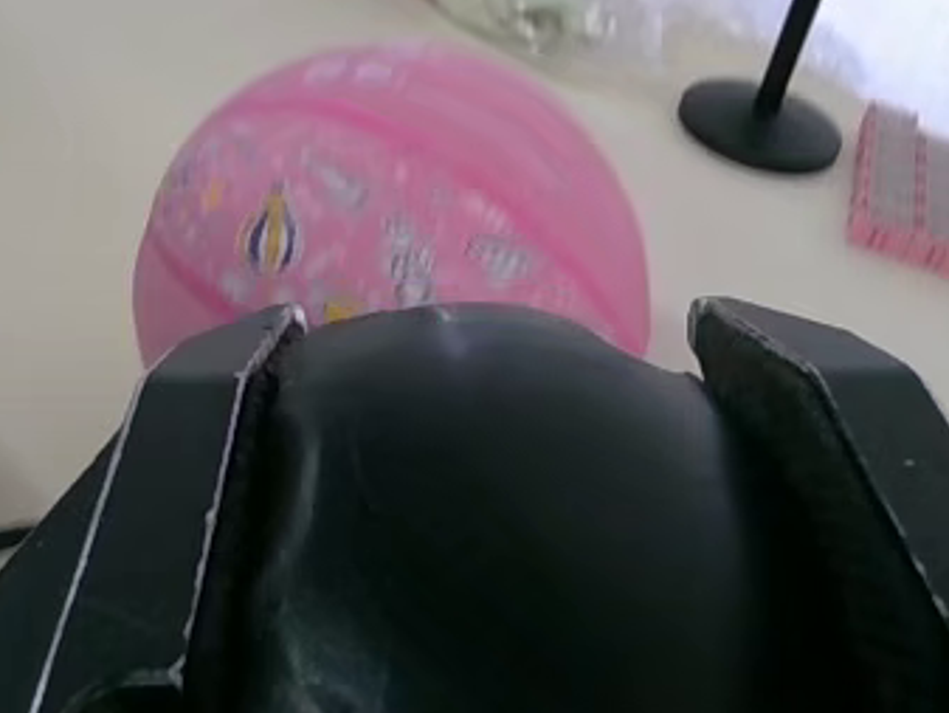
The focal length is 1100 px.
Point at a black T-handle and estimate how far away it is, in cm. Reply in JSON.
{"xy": [480, 643], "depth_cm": 6.2}
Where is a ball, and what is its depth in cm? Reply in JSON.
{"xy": [387, 209], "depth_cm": 30.8}
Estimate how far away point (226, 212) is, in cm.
31.9
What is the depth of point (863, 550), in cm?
6.4
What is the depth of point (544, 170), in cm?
32.7
